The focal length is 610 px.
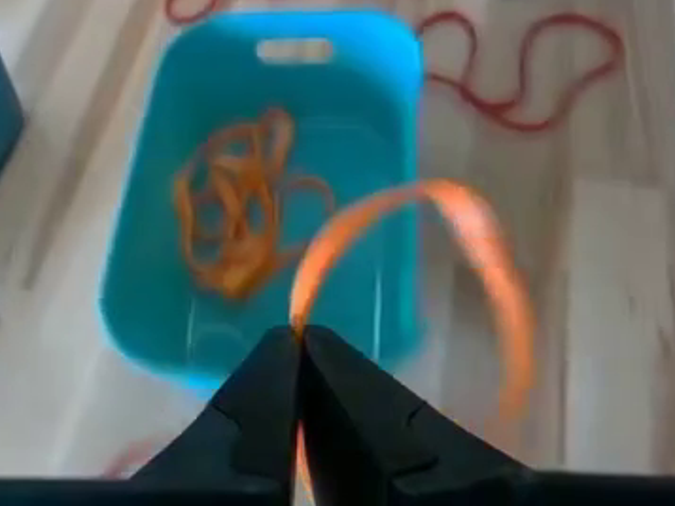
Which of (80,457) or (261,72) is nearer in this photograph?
(80,457)

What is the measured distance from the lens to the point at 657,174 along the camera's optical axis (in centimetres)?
27.8

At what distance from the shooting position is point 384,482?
62 millimetres

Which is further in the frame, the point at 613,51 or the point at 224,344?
the point at 613,51

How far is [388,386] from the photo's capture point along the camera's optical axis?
8.3 centimetres

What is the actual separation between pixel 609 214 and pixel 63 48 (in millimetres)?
289

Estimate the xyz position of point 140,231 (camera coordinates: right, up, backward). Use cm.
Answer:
(-7.3, 0.8, -21.9)

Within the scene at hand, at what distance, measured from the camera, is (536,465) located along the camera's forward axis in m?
0.224

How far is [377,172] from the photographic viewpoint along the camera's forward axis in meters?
0.276

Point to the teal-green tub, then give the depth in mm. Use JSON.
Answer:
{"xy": [365, 59], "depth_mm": 245}

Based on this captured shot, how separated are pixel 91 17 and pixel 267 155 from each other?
0.159 m

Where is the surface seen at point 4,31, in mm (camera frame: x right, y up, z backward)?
(-196, 132, -336)

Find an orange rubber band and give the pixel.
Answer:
(481,248)

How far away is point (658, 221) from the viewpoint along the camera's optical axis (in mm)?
268

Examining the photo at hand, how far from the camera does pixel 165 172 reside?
0.234m

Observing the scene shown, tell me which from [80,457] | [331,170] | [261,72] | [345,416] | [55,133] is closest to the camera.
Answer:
[345,416]

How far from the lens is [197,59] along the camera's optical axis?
9.39 inches

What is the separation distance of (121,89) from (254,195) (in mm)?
110

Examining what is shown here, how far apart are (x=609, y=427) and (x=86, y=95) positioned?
0.924ft
